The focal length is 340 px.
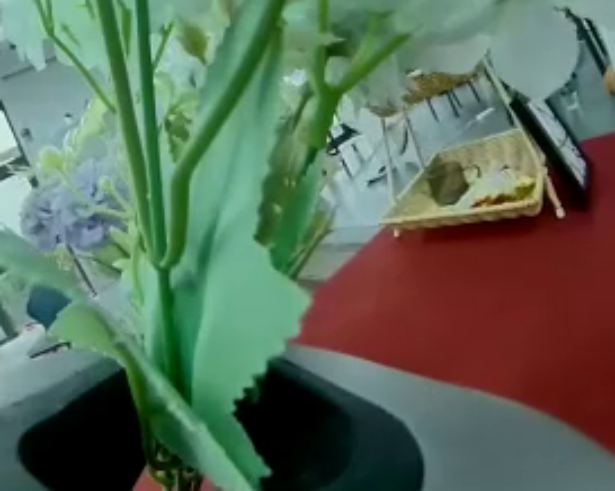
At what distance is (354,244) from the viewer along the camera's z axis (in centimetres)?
208.8

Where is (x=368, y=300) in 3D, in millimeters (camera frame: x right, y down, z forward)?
(77, 69, 451)

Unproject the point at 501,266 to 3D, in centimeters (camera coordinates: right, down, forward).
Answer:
(21.3, 2.9, 38.2)

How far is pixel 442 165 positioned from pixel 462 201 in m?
0.179

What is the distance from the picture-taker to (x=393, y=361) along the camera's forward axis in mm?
338

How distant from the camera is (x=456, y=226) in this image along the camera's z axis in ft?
1.669

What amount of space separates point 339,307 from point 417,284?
10.3cm

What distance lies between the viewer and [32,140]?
2357mm

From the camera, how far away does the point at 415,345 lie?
34.3 centimetres

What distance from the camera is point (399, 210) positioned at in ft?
1.757

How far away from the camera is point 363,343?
380 mm

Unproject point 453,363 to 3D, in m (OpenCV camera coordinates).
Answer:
(0.127, 0.102, 0.302)

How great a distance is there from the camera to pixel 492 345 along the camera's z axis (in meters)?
0.298

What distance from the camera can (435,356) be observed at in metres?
0.319
